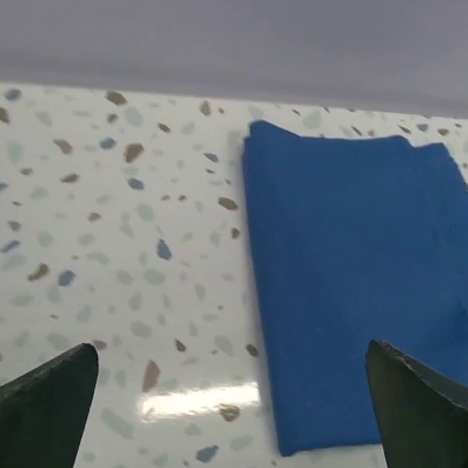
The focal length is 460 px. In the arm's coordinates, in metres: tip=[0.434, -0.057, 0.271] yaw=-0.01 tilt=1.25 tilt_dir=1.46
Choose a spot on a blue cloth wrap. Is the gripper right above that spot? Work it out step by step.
Blue cloth wrap: at (374, 291)
Spot straight below the gripper: (156, 415)
Error right in the image ≈ 0.210 m
Error up in the image ≈ 0.126 m
Image right, in the arm's axes = (cos(yaw), sin(yaw)) = (cos(-0.01), sin(-0.01)) = (1.000, -0.010)
Image up, in the arm's axes = (-sin(yaw), cos(yaw)) = (0.010, 1.000)
Move = error right × image right + error up × image up = 0.210 × (1.000, -0.010) + 0.126 × (0.010, 1.000) = (0.211, 0.124) m
New position = tip + move = (0.434, -0.057) + (0.211, 0.124) = (0.645, 0.067) m
Distance to move = √(0.211² + 0.124²) = 0.245 m
Lined up (within 0.02 m)? 0.245 ≥ 0.02, so no
